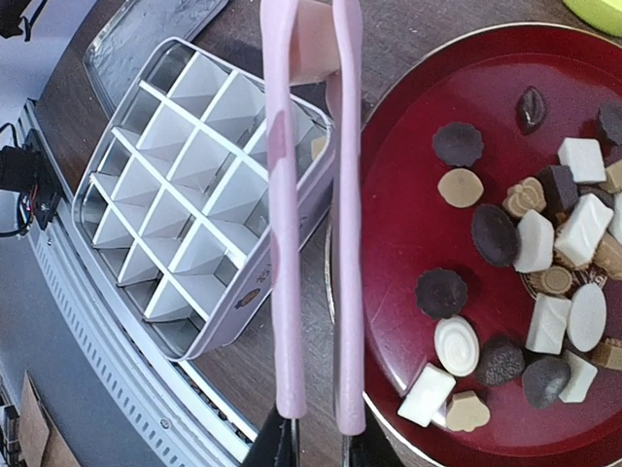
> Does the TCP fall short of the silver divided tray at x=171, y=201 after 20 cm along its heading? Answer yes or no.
No.
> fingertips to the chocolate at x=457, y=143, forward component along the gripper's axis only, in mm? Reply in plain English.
Ignoring sideways offset, the chocolate at x=457, y=143 is ahead of the fingertips along the gripper's axis by 117 mm.
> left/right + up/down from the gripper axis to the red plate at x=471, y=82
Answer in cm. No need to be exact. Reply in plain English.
To line the gripper up with the red plate at x=471, y=82 in its own frame, it should move 10 cm to the right and 10 cm up.
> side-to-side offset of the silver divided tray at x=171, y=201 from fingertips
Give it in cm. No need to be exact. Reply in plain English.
The left/right displacement of the silver divided tray at x=171, y=201 relative to the tool tip is 11 cm to the left.
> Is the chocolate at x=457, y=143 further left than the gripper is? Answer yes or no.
No.
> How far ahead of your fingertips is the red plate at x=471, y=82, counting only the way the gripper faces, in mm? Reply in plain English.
The red plate at x=471, y=82 lies ahead of the gripper tips, along the gripper axis, by 152 mm.
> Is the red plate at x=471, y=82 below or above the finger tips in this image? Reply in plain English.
The red plate at x=471, y=82 appears above the finger tips in the image.
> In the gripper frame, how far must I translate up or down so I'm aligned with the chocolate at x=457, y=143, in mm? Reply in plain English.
In the end effector's frame, the vertical correction needed to align with the chocolate at x=457, y=143 is 63 mm up.
